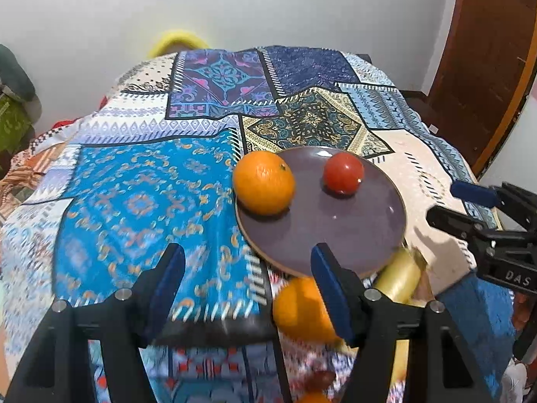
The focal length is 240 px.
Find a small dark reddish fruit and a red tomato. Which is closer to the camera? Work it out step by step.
Small dark reddish fruit: at (320, 380), depth ≈ 13.7 cm
Red tomato: at (343, 172), depth ≈ 25.1 cm
Comparison: 13.7 < 25.1
Closer: small dark reddish fruit
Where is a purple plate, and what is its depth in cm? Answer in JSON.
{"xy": [341, 234], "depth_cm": 23.5}
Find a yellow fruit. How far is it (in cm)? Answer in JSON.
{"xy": [401, 277], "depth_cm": 16.0}
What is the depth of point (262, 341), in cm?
16.9
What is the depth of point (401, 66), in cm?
144.3
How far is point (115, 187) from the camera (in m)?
0.25
